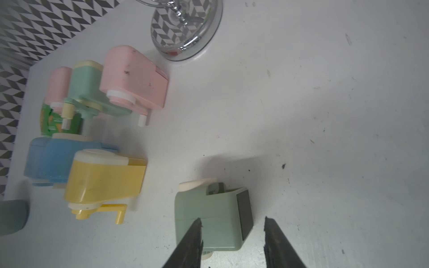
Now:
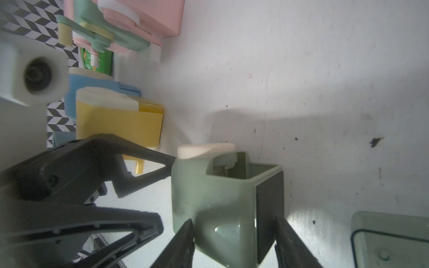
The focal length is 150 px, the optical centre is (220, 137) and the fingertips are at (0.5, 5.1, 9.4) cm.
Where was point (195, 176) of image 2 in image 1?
[198, 198]
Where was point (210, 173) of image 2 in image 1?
[208, 194]
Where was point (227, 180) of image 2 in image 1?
[220, 194]
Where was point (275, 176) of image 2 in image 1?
[244, 191]
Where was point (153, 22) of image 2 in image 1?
[146, 102]
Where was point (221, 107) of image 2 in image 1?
[199, 156]
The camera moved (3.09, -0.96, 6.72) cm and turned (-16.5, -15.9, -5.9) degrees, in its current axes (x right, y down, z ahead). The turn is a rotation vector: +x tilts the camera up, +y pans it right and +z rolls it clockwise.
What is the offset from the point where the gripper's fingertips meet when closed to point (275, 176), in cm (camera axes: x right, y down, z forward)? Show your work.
Match in image 1: (244, 191)
Lens distortion: small, but non-square pixels can throw off triangulation
Depth ≈ 9.7 cm
Right of the camera = (x - centre x) * depth / focal length = (275 - 220) * 9.7 / 150 = 3.6 cm
Down from the camera = (y - centre y) * depth / focal length = (176 - 137) * 9.7 / 150 = 2.5 cm
Offset = (right, down, depth) - fingertips = (3.6, 2.5, 9.7) - (0.5, 5.1, 9.4) = (3.1, -2.6, 0.3) cm
Is that point where the fingertips would close? no
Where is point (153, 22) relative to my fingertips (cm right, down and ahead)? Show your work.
Match in image 1: (146, 102)
Lens distortion: small
Without the rotation = (146, 102) rotated by (16.5, 15.9, 5.9) degrees = (193, 52)
Disparity in x = 193 - 153 = 40 px
Pixels from centre = 193 - 220 = -27 px
Depth = (focal length * move right - pixels from centre * move ahead) / disparity = (150 * 3.09 - (-27) * 6.72) / 40 = (463.5 - (-181.44)) / 40 = 644.94 / 40 = 16.1 cm
Right of the camera ≈ -7.3 cm
Down from the camera ≈ -11.5 cm
Offset = (right, down, depth) - fingertips = (-7.3, -11.5, 16.1) - (0.5, 5.1, 9.4) = (-7.8, -16.6, 6.7) cm
Is that point where the fingertips would close? no
